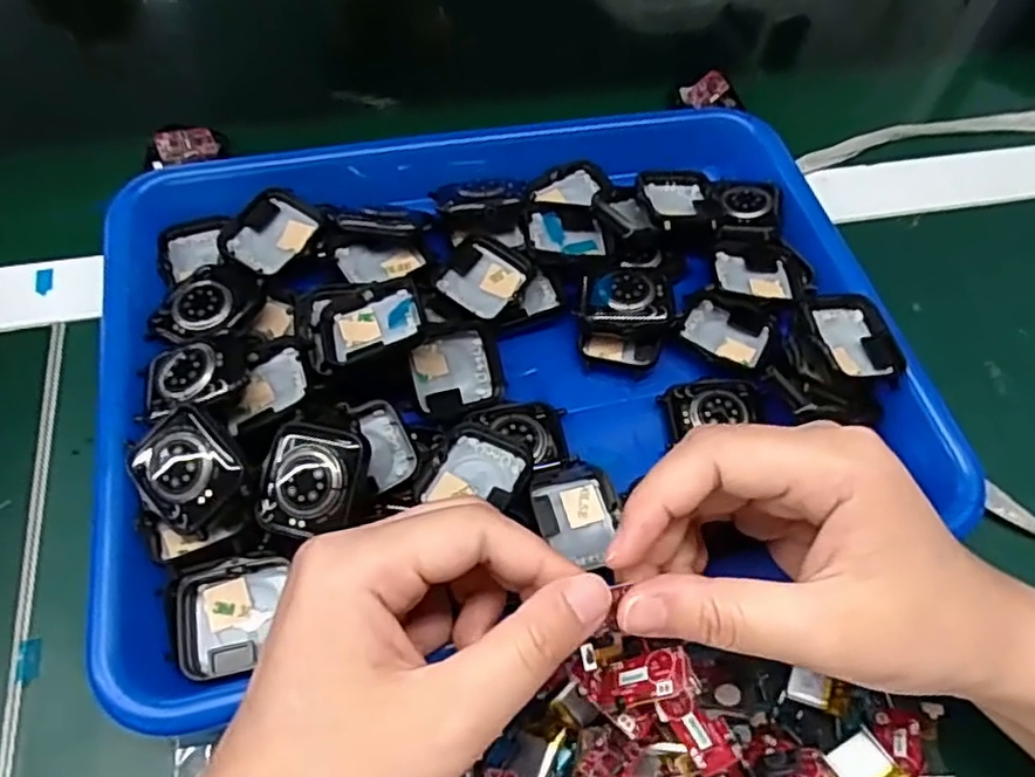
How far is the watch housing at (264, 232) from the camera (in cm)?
33.4
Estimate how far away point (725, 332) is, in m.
0.325
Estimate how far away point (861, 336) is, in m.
0.304
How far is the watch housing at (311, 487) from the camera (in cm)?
25.8
